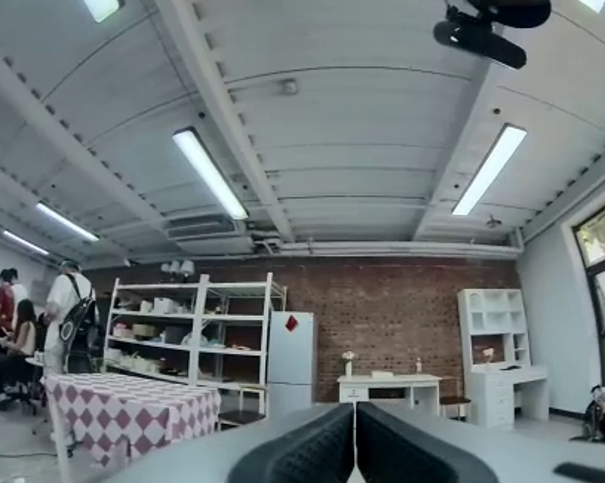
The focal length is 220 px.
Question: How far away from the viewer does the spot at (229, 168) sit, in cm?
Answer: I'd estimate 257.2 cm.

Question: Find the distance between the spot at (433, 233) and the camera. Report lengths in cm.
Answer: I'd say 317.2 cm.

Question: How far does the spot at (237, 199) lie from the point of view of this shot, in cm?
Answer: I'd estimate 247.1 cm.

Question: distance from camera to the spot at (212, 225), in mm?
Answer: It's roughly 3310 mm from the lens.

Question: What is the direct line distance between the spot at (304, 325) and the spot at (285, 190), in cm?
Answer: roughly 166.0 cm

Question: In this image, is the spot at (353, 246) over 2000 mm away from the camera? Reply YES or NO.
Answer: YES.

